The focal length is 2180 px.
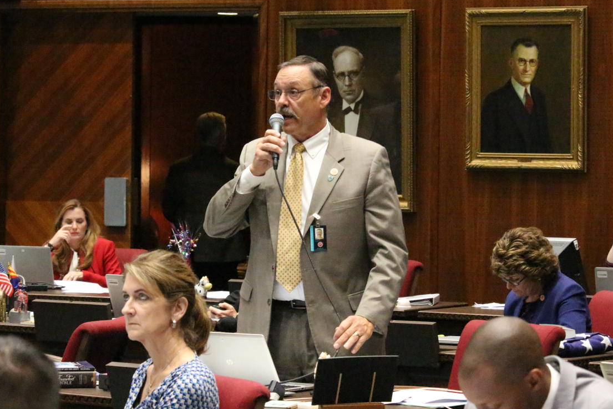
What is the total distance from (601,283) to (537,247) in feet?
9.29

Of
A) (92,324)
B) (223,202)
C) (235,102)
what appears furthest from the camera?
(235,102)

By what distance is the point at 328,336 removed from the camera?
744 cm

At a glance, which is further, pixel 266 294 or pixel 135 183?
pixel 135 183

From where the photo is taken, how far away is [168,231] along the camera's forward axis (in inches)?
816

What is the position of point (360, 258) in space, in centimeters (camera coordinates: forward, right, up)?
(759, 19, -19)

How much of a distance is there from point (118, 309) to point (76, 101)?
5746mm

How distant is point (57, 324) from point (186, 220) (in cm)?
633

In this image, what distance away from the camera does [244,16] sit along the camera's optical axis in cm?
1787

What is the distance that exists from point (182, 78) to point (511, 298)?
37.9 ft

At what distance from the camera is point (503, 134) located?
15579 mm

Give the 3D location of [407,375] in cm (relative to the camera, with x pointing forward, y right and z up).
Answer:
(1029, 48, -80)

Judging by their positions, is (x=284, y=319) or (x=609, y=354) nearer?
(x=284, y=319)

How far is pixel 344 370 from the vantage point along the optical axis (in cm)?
671

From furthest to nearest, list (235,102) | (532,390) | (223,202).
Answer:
(235,102) > (223,202) > (532,390)

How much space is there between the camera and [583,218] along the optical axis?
601 inches

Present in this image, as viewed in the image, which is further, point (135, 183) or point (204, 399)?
point (135, 183)

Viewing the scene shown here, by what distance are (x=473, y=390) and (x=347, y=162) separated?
3.19 meters

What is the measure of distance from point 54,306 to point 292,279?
385cm

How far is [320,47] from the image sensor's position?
16.4 meters

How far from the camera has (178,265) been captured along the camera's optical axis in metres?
6.74

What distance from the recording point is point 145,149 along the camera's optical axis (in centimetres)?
2020

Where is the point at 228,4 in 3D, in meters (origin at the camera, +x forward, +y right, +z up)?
(16.75, -0.60, 1.54)
